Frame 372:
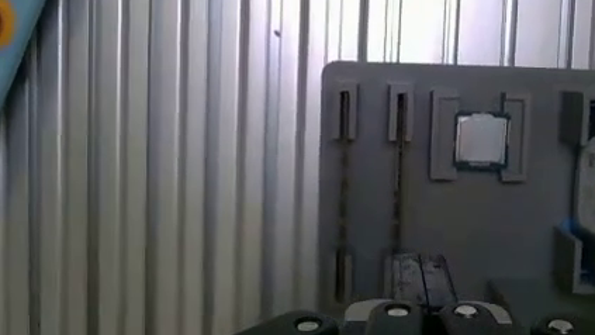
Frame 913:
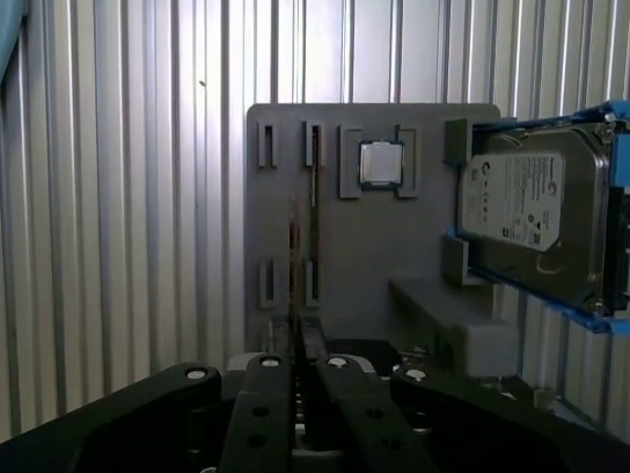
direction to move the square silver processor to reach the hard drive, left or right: right
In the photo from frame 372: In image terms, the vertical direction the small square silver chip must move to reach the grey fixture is down.
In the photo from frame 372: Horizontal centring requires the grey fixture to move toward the left.
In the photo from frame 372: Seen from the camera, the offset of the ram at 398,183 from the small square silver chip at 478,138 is 52 mm to the left, 30 mm down and 8 mm forward.
